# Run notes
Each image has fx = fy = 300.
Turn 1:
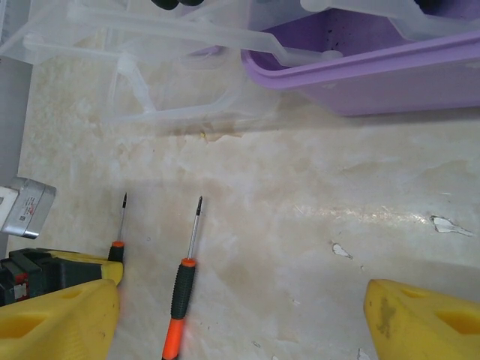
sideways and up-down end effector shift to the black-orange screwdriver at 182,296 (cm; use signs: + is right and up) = -4.4, -10.3
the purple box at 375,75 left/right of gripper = right
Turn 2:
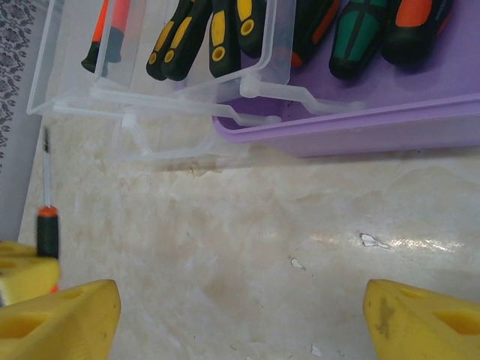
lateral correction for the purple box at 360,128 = right
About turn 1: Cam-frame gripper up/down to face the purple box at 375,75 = up
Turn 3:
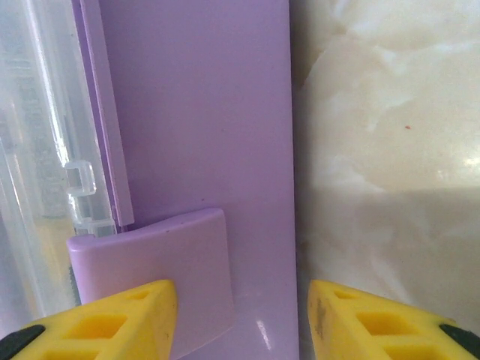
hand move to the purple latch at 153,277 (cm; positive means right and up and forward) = -2.7, +0.8, -0.1
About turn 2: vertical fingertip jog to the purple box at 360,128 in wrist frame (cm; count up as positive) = +4.0
